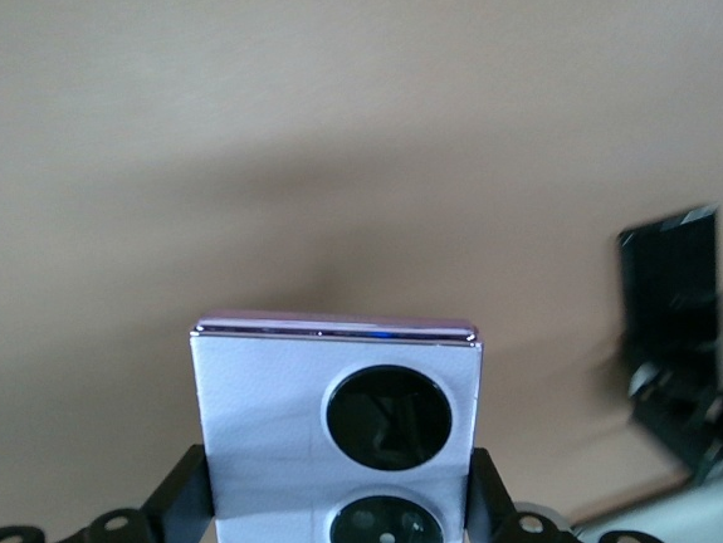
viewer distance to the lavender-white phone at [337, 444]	12.7 cm
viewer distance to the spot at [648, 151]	32.1 cm
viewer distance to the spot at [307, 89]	27.4 cm
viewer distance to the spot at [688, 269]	34.7 cm
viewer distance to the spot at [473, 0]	27.4 cm
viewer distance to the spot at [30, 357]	29.2 cm
